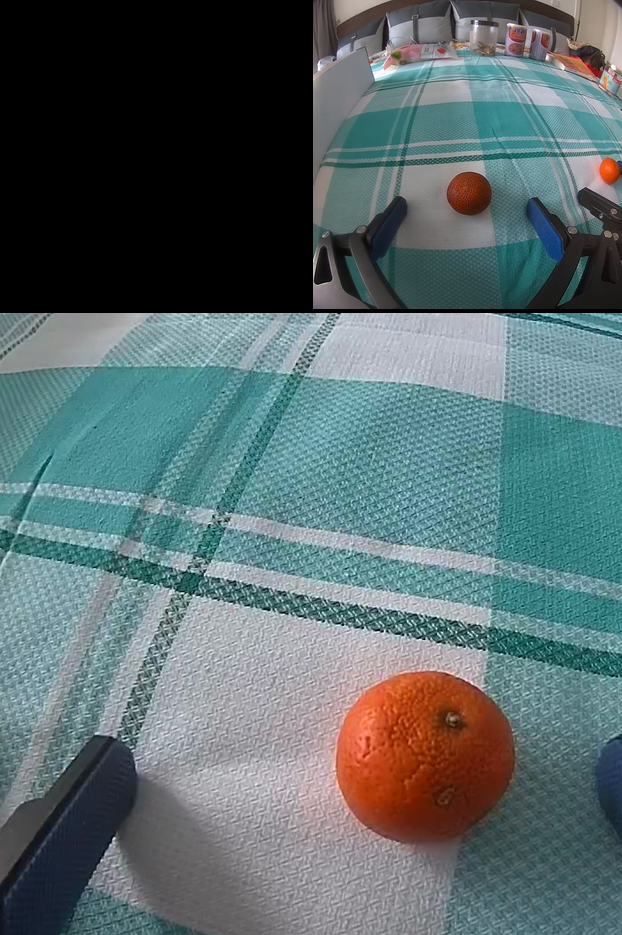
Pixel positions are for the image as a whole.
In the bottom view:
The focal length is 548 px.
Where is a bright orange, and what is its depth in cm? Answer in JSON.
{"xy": [424, 756], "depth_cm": 8.6}
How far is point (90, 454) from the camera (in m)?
0.168
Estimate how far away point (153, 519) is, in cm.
14.9
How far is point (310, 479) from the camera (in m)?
0.157
